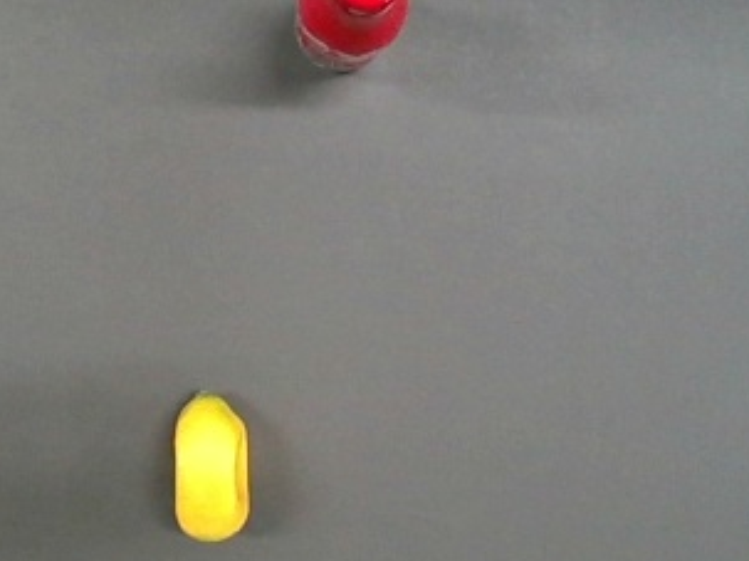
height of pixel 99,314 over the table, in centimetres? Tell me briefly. Its height is 0 centimetres.
